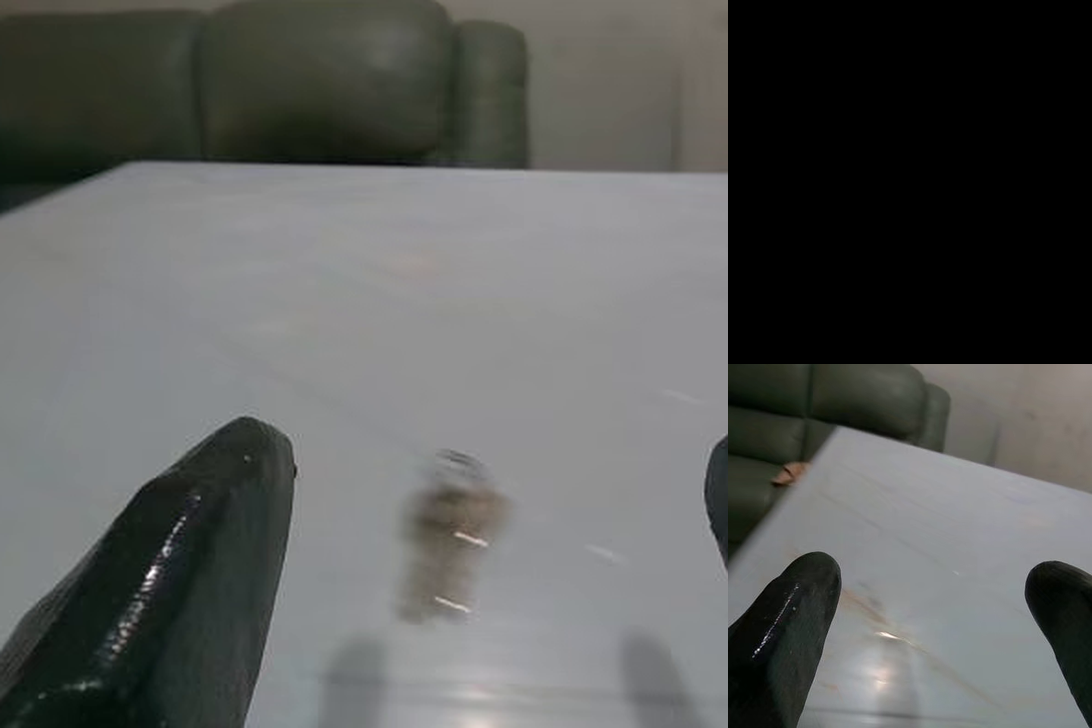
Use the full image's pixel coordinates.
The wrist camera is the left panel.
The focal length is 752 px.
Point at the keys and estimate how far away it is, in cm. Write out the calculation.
Pixel: (451, 550)
Edges: (404, 525), (480, 554)
Size in pixels = sqrt((480 - 404)^2 + (554 - 525)^2) = 81 px
Real size ≈ 2.9 cm
Distance from the camera = focal length * real size / size in pixels = 752 * 2.9 / 81 = 26.9 cm
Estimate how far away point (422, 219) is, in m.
0.796
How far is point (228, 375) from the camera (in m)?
0.378
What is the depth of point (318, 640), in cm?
21.5
